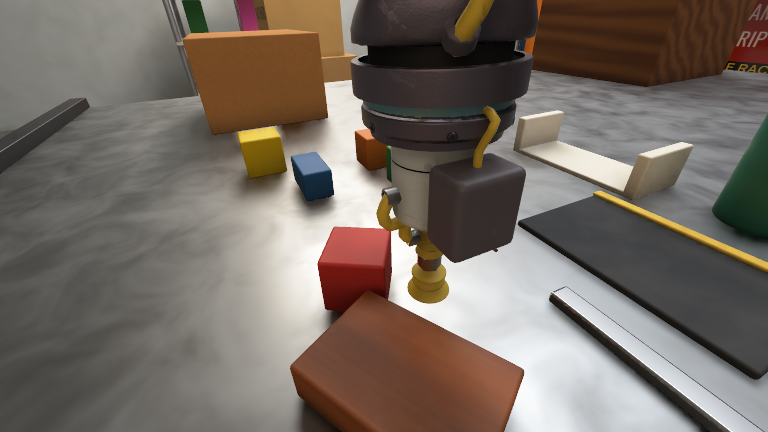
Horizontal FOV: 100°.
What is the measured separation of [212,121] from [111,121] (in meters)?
0.272

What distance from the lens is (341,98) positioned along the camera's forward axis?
74.7 centimetres

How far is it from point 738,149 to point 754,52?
139.8 centimetres

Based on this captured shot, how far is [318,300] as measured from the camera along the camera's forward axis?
0.216 m

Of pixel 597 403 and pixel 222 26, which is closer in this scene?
pixel 597 403

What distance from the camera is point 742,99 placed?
640 mm

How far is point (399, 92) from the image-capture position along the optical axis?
0.106 meters

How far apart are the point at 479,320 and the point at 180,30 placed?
467.6 cm

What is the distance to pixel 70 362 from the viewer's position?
0.181m

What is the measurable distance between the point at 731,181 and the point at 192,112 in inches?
32.24

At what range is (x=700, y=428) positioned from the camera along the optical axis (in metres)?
0.144

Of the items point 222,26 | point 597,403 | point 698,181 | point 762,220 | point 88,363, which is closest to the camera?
point 597,403

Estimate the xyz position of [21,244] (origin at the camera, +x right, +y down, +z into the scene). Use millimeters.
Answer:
(-315, 25, 280)

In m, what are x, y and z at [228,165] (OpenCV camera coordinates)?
(-0.203, -0.066, 0.420)

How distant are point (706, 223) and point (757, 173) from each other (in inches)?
1.99

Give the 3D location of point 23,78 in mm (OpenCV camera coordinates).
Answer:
(-4025, -1535, 3602)

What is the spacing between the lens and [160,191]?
361mm

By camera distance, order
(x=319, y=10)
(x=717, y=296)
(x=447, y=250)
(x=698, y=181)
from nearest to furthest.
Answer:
1. (x=447, y=250)
2. (x=717, y=296)
3. (x=698, y=181)
4. (x=319, y=10)

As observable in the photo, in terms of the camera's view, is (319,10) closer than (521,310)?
No

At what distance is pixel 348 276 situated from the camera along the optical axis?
0.189 meters

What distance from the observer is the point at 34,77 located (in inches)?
143.11

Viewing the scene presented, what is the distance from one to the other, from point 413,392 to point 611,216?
0.248 m

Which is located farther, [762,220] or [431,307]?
[762,220]
